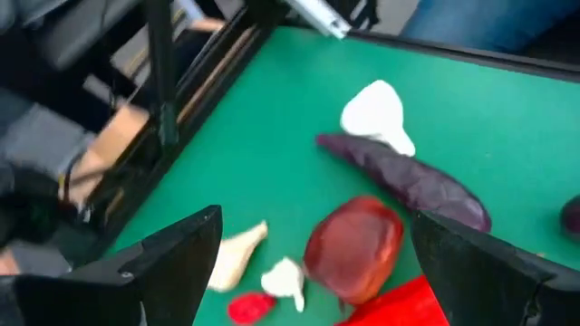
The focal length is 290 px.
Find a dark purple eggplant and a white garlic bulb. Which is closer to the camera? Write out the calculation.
Dark purple eggplant: pixel (405, 177), depth ≈ 22.5 cm
White garlic bulb: pixel (378, 115), depth ≈ 24.9 cm
Comparison: 22.5 < 24.9
Closer to the camera: dark purple eggplant
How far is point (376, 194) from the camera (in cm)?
25.9
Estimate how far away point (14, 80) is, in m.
0.456
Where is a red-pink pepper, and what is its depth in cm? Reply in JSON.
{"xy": [409, 306], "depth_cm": 19.3}
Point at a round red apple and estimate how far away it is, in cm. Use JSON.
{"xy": [354, 251], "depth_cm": 19.5}
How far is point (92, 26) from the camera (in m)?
0.467
